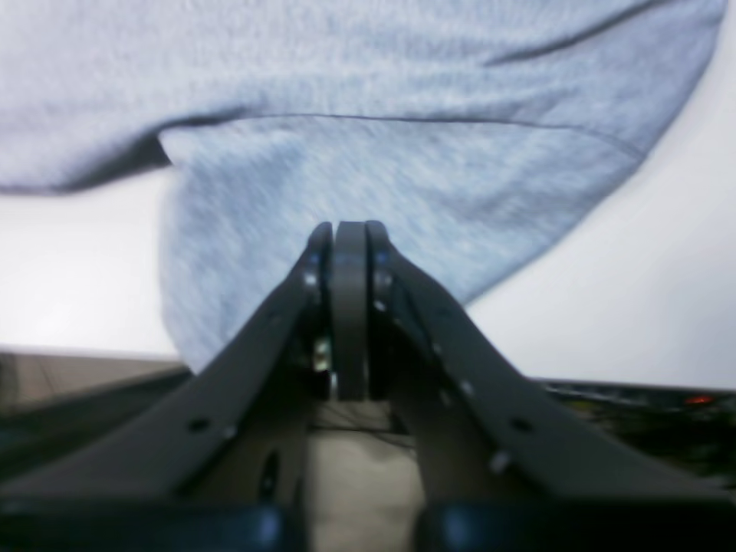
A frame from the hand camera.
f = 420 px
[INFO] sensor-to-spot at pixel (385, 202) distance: 214 millimetres
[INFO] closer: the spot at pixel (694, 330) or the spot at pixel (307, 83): the spot at pixel (694, 330)
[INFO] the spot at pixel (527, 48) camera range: 208 millimetres
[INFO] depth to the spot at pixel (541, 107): 206 millimetres
